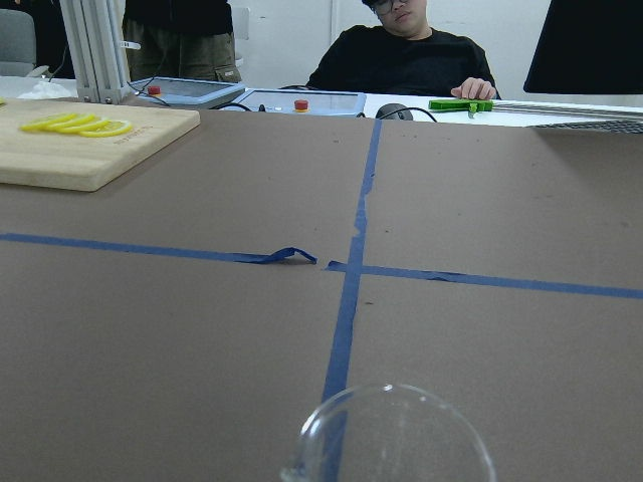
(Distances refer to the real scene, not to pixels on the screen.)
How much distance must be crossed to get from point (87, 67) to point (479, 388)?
660 mm

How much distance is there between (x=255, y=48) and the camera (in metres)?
2.459

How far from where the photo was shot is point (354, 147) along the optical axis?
1.799ft

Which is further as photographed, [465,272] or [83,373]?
[465,272]

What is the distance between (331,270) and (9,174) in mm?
314

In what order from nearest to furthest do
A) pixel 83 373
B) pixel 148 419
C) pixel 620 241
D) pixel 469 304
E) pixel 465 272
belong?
pixel 148 419, pixel 83 373, pixel 469 304, pixel 465 272, pixel 620 241

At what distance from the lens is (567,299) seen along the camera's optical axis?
11.32 inches

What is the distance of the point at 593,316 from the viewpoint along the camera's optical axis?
273 millimetres

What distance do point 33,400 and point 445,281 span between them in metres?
0.235

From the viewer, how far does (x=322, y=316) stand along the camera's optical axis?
26.7 centimetres

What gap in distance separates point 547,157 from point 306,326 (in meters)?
0.405

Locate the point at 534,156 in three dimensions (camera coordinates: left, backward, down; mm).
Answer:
(-244, -533, -96)

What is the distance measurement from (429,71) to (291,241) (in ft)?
4.017

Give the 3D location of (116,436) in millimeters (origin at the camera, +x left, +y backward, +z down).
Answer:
(87, -195, 83)

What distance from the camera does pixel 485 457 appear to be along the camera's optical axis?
0.190 meters

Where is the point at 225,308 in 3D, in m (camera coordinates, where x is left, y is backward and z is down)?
(0.057, -0.272, 0.041)

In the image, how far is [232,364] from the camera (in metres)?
0.233

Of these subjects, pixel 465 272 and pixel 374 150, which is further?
pixel 374 150

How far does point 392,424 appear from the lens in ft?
0.666

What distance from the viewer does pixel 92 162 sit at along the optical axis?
42.9 centimetres

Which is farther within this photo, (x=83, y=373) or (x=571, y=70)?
(x=571, y=70)

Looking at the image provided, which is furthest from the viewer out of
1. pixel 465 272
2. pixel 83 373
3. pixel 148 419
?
pixel 465 272

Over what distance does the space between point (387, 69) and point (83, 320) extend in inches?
52.73
